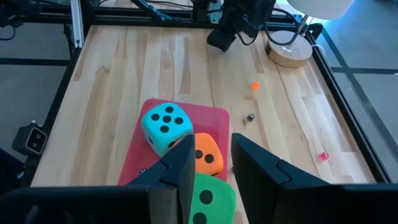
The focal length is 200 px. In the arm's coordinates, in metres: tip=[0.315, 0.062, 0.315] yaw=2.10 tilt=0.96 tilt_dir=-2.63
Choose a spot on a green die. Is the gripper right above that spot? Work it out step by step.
Green die: pixel (209, 199)
Where the gripper would land: (203, 203)
Error right in the image ~ 0.007 m
Error up in the image ~ 0.005 m
Image right, in the arm's axes = (cos(yaw), sin(yaw)) = (cos(2.10), sin(2.10)) = (-0.505, 0.863)
Image up, in the arm's axes = (-sin(yaw), cos(yaw)) = (-0.863, -0.505)
Move = error right * image right + error up * image up = 0.007 * (-0.505, 0.863) + 0.005 * (-0.863, -0.505) = (-0.008, 0.004) m
Goal = tip + move = (0.315, 0.062) + (-0.008, 0.004) = (0.307, 0.066) m
Distance to move = sqrt((-0.008)**2 + 0.004**2) = 0.009 m
Lined up (within 0.02 m)? 0.009 < 0.02, so yes
